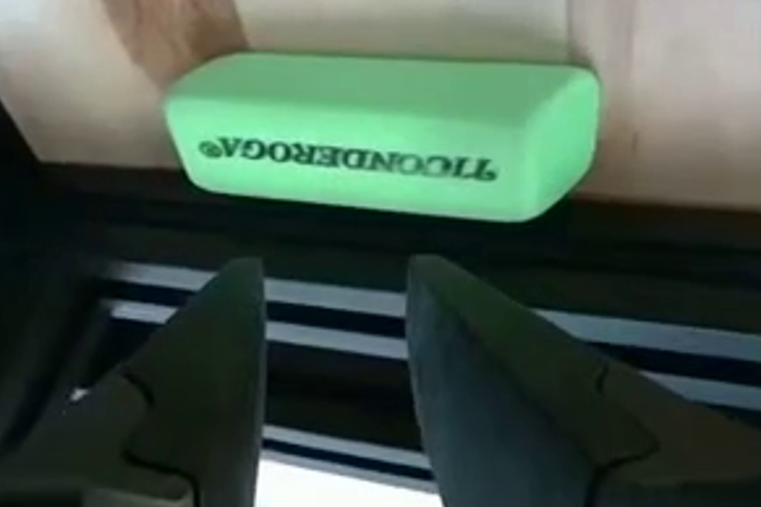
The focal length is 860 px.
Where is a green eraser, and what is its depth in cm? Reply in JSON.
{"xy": [383, 131], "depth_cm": 11.4}
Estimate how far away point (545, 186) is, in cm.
11.4
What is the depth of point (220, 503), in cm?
6.7
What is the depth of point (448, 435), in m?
0.090
